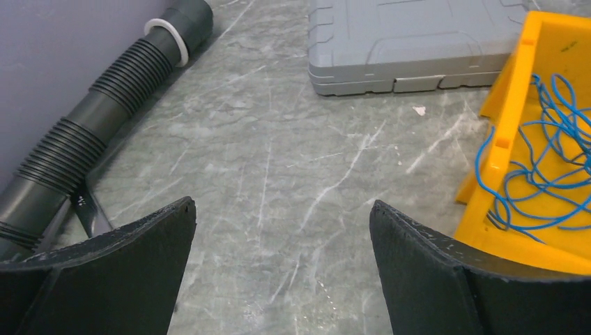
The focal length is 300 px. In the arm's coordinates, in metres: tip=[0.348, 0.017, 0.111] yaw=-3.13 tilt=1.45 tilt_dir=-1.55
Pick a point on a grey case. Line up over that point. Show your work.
Grey case: at (398, 45)
Going straight down, the gripper lands at: (303, 259)
Error right in the image ≈ 0.092 m
Error up in the image ≈ 0.166 m
Image right, in the arm's axes = (cos(yaw), sin(yaw)) = (cos(-3.13), sin(-3.13)) = (-1.000, -0.012)
Image up, in the arm's axes = (-sin(yaw), cos(yaw)) = (0.012, -1.000)
Move = error right × image right + error up × image up = 0.092 × (-1.000, -0.012) + 0.166 × (0.012, -1.000) = (-0.090, -0.167) m
New position = tip + move = (0.348, 0.017) + (-0.090, -0.167) = (0.258, -0.150) m
Length of the move = √((-0.090)² + (-0.167)²) = 0.190 m
Lined up to begin with (within 0.02 m)? 0.190 ≥ 0.02, so no
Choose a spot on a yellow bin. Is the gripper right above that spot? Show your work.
Yellow bin: at (553, 49)
Going straight down, the gripper lands at: (303, 259)
Error right in the image ≈ 0.195 m
Error up in the image ≈ 0.129 m
Image right, in the arm's axes = (cos(yaw), sin(yaw)) = (cos(-3.13), sin(-3.13)) = (-1.000, -0.012)
Image up, in the arm's axes = (-sin(yaw), cos(yaw)) = (0.012, -1.000)
Move = error right × image right + error up × image up = 0.195 × (-1.000, -0.012) + 0.129 × (0.012, -1.000) = (-0.193, -0.131) m
New position = tip + move = (0.348, 0.017) + (-0.193, -0.131) = (0.155, -0.114) m
Length of the move = √((-0.193)² + (-0.131)²) = 0.233 m
Lined up (within 0.02 m)? 0.233 ≥ 0.02, so no
